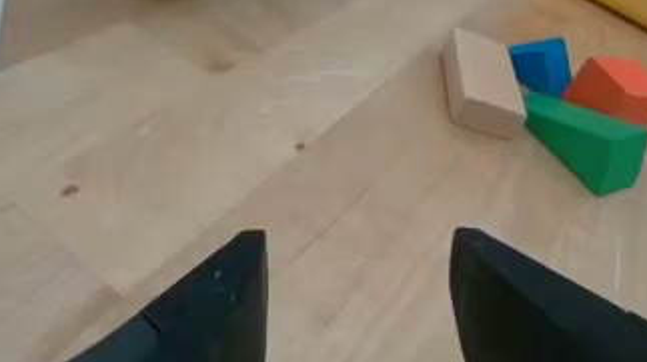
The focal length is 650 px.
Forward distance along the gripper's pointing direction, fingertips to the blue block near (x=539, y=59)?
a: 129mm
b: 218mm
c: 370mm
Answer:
b: 218mm
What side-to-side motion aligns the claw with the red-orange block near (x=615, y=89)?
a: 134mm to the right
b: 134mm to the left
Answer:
a: 134mm to the right
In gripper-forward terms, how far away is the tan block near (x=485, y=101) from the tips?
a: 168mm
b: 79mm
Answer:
a: 168mm
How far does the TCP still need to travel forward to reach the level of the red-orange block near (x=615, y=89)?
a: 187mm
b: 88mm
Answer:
a: 187mm
